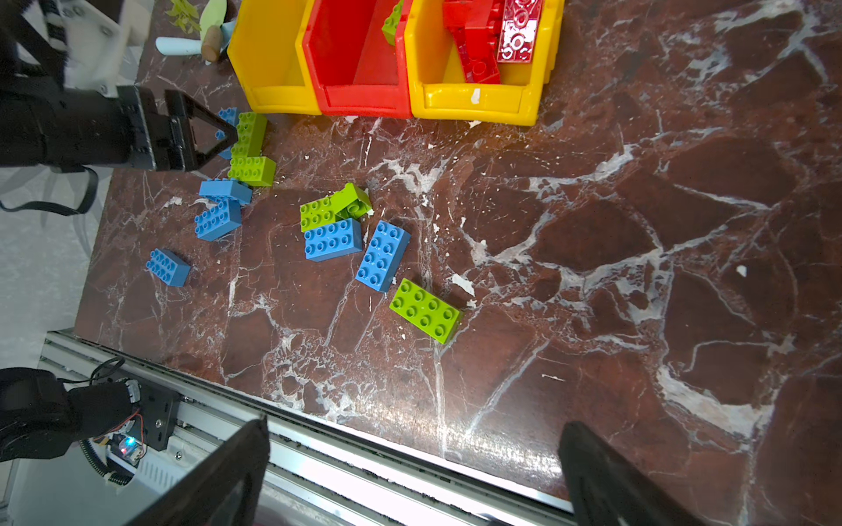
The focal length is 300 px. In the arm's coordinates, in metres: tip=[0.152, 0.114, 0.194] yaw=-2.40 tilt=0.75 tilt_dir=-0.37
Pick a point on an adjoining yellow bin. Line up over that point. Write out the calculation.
Adjoining yellow bin: at (442, 97)
Spot straight below the gripper: (488, 363)
Offset right in the picture ~ -0.023 m
Offset up in the picture ~ 0.231 m
Picture right, in the arm's axes = (cos(yaw), sin(yaw)) = (cos(-2.40), sin(-2.40)) = (-0.737, -0.675)
Picture up, in the arm's axes = (-sin(yaw), cos(yaw)) = (0.675, -0.737)
Move = offset right * picture right + offset up * picture up = -0.023 * (-0.737, -0.675) + 0.231 * (0.675, -0.737) = (0.173, -0.155) m
Target = tip + move = (0.152, 0.114) + (0.173, -0.155) = (0.325, -0.041) m
Length of the move = sqrt(0.173**2 + (-0.155)**2) = 0.232 m
Lined up to begin with (within 0.02 m)? 0.232 >= 0.02, so no
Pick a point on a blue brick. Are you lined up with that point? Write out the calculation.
Blue brick: at (390, 239)
Spot straight below the gripper: (488, 363)
Offset right in the picture ~ -0.088 m
Offset up in the picture ~ 0.112 m
Picture right, in the arm's axes = (cos(yaw), sin(yaw)) = (cos(-2.40), sin(-2.40)) = (-0.737, -0.675)
Picture up, in the arm's axes = (-sin(yaw), cos(yaw)) = (0.675, -0.737)
Move = offset right * picture right + offset up * picture up = -0.088 * (-0.737, -0.675) + 0.112 * (0.675, -0.737) = (0.140, -0.023) m
Target = tip + move = (0.152, 0.114) + (0.140, -0.023) = (0.292, 0.091) m
Length of the move = sqrt(0.140**2 + (-0.023)**2) = 0.142 m
Lined up (within 0.02 m)? 0.142 >= 0.02, so no
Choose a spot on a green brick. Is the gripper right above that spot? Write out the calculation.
Green brick: at (422, 309)
Spot straight below the gripper: (488, 363)
Offset right in the picture ~ -0.054 m
Offset up in the picture ~ 0.046 m
Picture right, in the arm's axes = (cos(yaw), sin(yaw)) = (cos(-2.40), sin(-2.40)) = (-0.737, -0.675)
Picture up, in the arm's axes = (-sin(yaw), cos(yaw)) = (0.675, -0.737)
Move = offset right * picture right + offset up * picture up = -0.054 * (-0.737, -0.675) + 0.046 * (0.675, -0.737) = (0.071, 0.003) m
Target = tip + move = (0.152, 0.114) + (0.071, 0.003) = (0.223, 0.117) m
Length of the move = sqrt(0.071**2 + 0.003**2) = 0.071 m
Lined up (within 0.02 m)? 0.071 >= 0.02, so no
